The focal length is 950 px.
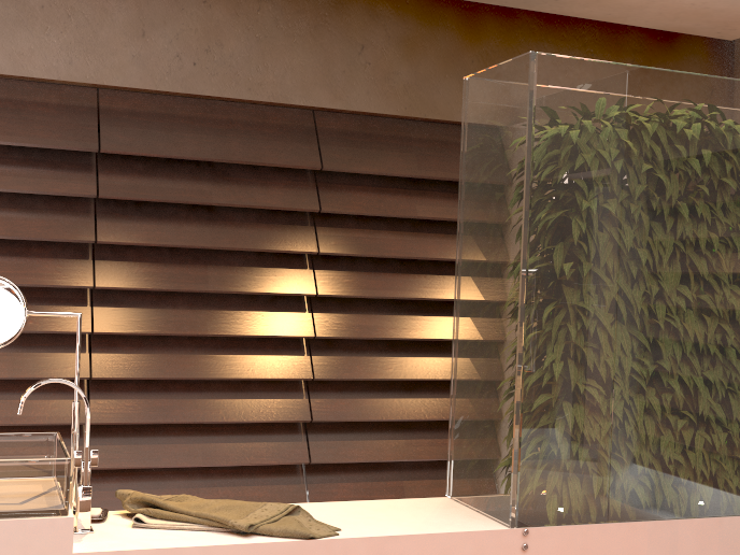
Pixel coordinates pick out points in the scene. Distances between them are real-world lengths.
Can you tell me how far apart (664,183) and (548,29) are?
2.44 m

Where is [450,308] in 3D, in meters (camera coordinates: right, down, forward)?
(0.38, 0.15, 4.63)

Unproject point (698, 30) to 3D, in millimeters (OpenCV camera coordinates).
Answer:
(1596, -1201, 4758)

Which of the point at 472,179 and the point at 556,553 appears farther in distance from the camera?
the point at 472,179

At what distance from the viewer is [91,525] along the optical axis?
2234 mm

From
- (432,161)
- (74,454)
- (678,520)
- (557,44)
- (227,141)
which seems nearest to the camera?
(74,454)

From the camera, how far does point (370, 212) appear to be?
14.3 feet

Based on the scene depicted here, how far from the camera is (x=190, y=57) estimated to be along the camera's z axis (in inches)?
163

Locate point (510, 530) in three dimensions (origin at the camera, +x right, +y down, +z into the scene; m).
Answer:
(0.35, 0.64, 2.42)

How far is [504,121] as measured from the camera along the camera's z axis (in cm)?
252

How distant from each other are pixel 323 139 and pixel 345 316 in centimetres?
82

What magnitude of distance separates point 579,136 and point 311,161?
1.97 metres

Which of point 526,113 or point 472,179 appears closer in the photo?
point 526,113

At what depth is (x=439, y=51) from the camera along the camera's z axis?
15.0 ft

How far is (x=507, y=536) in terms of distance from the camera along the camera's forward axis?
241cm

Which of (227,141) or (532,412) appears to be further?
(227,141)

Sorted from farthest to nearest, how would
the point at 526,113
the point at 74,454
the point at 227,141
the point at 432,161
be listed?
the point at 432,161 → the point at 227,141 → the point at 526,113 → the point at 74,454

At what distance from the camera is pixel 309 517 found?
2.34m

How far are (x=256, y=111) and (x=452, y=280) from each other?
1.22 meters

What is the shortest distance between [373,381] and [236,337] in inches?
27.7

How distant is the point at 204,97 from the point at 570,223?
87.9 inches

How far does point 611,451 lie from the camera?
99.5 inches

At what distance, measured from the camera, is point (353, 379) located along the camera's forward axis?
4.36 metres
